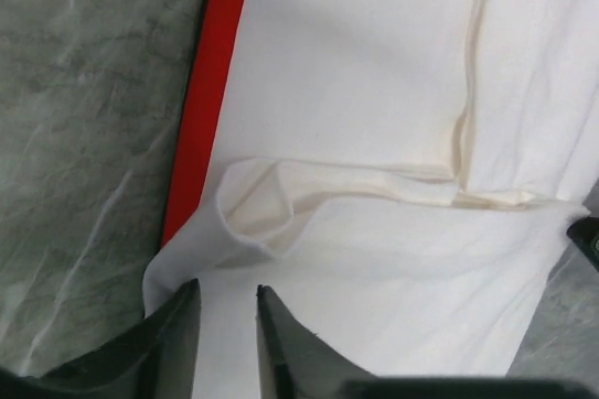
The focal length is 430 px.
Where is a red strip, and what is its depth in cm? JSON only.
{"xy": [210, 71], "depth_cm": 12.9}
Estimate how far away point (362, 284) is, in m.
0.202
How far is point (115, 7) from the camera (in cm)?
11.2
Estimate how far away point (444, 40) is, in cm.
15.9
